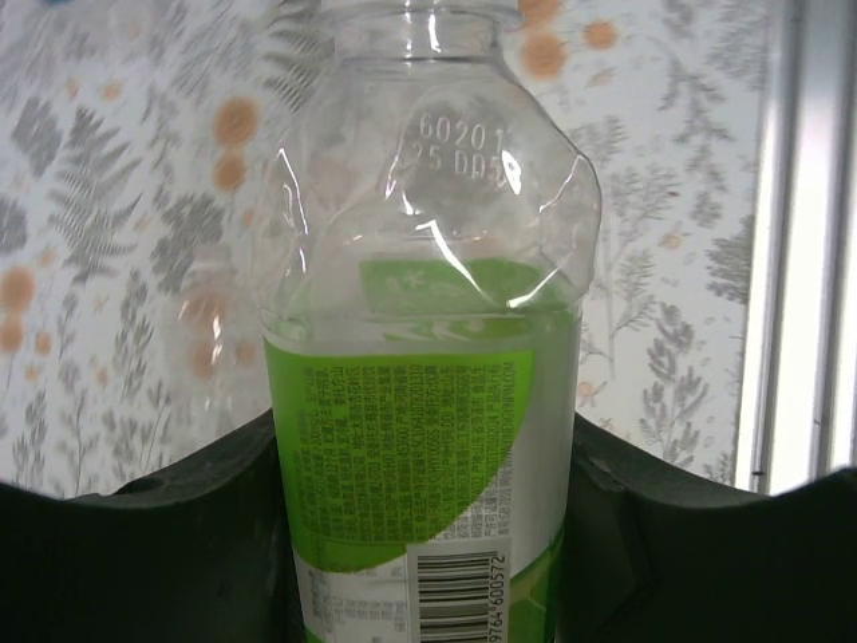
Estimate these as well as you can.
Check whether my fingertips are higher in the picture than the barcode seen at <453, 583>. yes
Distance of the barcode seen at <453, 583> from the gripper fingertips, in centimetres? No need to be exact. approx. 7 centimetres
